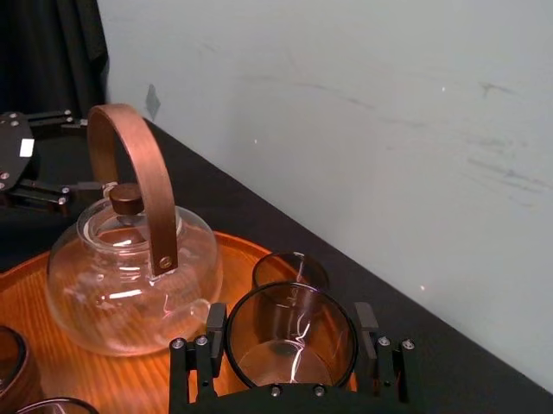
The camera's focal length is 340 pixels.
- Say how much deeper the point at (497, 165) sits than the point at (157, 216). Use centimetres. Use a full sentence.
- The point at (497, 165) is more remote from the camera than the point at (157, 216) by 6.9 centimetres.
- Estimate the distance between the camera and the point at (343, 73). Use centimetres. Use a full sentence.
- From the lens, the point at (343, 73) is about 37.4 centimetres away.
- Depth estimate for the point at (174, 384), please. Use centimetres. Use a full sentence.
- The distance between the lens and the point at (174, 384) is 13.7 centimetres.
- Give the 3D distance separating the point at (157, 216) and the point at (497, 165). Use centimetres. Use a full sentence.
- The segment joining the point at (157, 216) and the point at (497, 165) has a length of 27.6 centimetres.
